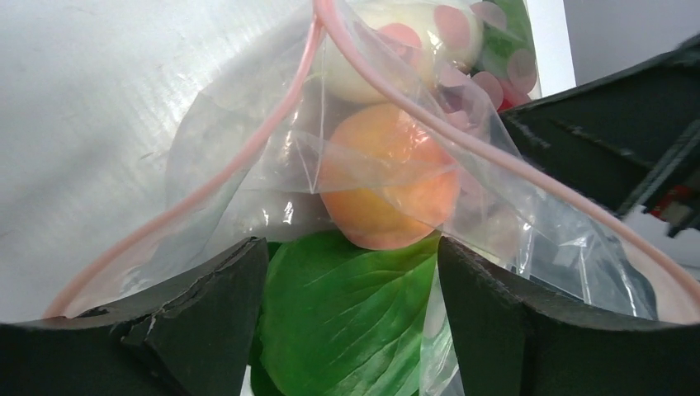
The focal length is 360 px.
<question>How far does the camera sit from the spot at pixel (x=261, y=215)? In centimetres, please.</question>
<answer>18.9cm</answer>
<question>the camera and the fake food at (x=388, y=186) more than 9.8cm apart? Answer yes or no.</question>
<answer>Yes</answer>
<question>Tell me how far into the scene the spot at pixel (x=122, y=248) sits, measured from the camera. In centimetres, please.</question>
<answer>15.4cm</answer>
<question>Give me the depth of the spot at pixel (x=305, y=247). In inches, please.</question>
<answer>7.0in</answer>
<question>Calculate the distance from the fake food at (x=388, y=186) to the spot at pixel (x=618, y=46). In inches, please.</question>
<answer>18.7in</answer>
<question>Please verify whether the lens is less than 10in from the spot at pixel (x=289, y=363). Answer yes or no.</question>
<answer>Yes</answer>
